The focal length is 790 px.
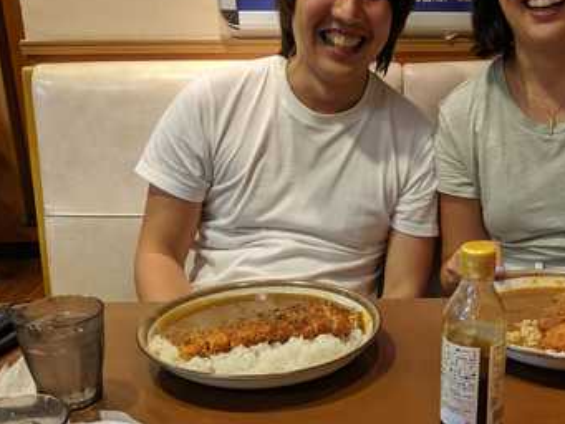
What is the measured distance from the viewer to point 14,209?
4.72 metres

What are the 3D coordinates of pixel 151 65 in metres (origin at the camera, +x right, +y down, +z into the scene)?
(-0.35, -0.40, 2.27)

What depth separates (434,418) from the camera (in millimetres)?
1023

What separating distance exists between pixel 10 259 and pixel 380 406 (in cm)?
409

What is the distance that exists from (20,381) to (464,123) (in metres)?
1.12

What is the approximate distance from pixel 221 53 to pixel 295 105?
753 millimetres

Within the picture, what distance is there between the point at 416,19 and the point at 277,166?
2.95ft

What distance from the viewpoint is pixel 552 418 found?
1004 millimetres

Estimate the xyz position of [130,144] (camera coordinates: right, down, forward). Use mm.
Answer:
(-407, -178, 2240)

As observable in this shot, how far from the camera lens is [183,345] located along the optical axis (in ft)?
3.97

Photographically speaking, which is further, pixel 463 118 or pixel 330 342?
pixel 463 118

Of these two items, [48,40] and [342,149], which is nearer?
[342,149]

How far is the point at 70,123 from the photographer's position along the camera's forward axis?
2.27 metres

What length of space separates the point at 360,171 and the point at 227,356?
0.77m

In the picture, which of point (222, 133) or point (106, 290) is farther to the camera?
point (106, 290)

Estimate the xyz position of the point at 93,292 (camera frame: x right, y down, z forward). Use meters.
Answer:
(-0.53, 0.23, 2.30)

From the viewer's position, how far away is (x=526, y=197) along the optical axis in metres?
1.74

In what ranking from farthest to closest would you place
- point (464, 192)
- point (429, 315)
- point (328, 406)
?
point (464, 192) > point (429, 315) > point (328, 406)

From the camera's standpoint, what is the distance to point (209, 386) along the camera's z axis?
1156 millimetres

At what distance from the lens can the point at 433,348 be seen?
1.23 metres

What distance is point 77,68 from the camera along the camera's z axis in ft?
7.49

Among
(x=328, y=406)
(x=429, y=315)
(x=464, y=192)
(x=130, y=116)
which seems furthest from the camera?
(x=130, y=116)

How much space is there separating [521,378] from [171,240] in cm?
97
